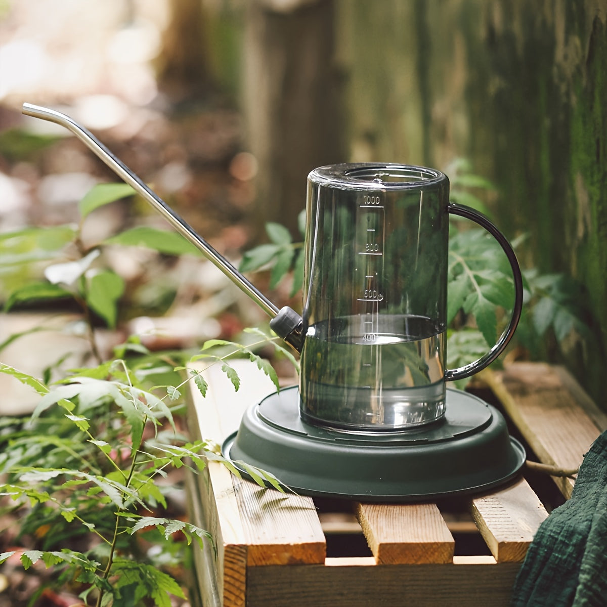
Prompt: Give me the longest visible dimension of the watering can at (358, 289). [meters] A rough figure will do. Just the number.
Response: 0.35

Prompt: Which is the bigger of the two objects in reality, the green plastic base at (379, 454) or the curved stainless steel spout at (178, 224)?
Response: curved stainless steel spout

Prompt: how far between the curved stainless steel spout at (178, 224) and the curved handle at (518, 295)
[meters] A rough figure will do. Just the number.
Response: 0.24

